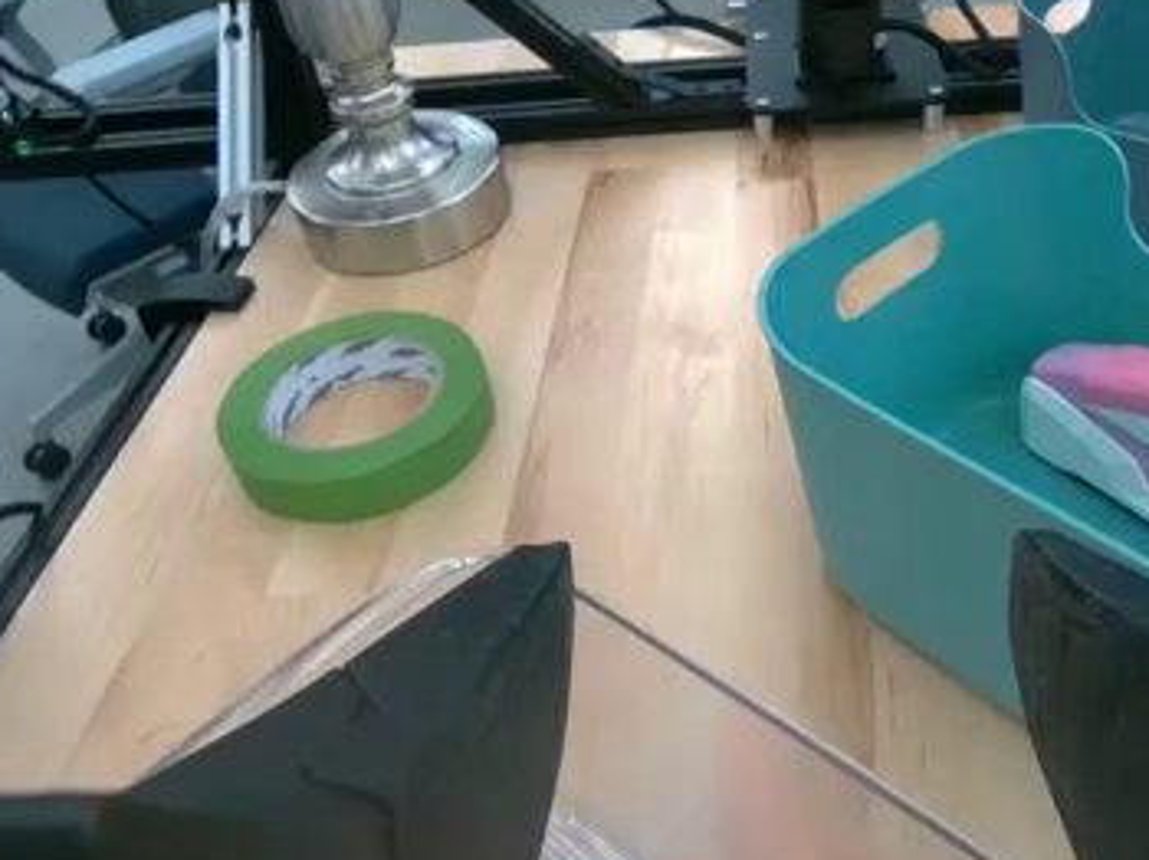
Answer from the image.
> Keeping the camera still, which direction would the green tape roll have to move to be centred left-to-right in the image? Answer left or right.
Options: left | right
right
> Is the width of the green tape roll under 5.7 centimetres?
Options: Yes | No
No
